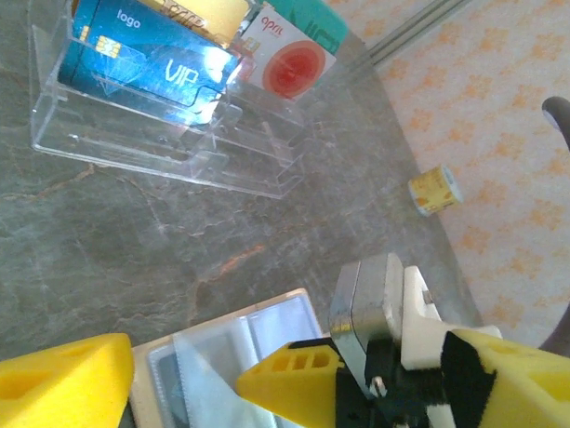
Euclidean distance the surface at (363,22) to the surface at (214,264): 74.2 centimetres
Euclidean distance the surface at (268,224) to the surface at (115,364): 22.4 centimetres
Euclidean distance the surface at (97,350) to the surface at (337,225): 33.0 centimetres
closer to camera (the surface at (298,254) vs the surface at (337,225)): the surface at (298,254)
